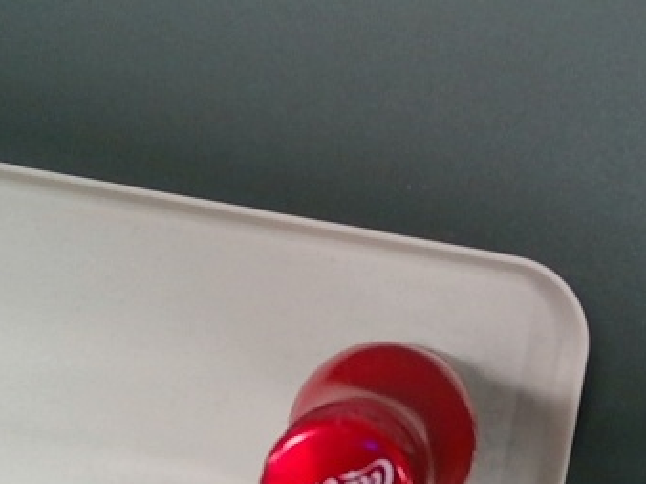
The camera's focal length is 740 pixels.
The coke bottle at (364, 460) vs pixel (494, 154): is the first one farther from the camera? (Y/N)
N.
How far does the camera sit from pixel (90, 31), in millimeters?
344 millimeters from the camera.
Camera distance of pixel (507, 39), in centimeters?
Around 31.5 centimeters.
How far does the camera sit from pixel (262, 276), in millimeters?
I'd estimate 316 millimeters.
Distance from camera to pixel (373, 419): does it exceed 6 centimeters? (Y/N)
Y.
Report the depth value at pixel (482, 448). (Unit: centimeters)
The depth is 29.1 centimeters.
